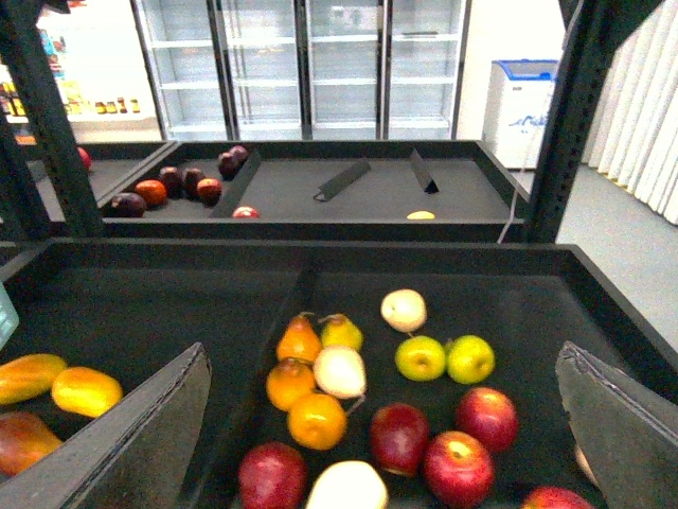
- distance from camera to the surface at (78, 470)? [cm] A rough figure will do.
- 6 centimeters.
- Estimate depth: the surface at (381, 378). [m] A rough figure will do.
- 0.68 meters.
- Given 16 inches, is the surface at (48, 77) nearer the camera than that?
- No.
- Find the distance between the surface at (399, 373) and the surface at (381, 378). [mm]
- 31 millimeters.
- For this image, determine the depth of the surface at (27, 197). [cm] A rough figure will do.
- 92 centimeters.
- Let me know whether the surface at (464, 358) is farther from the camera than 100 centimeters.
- No.
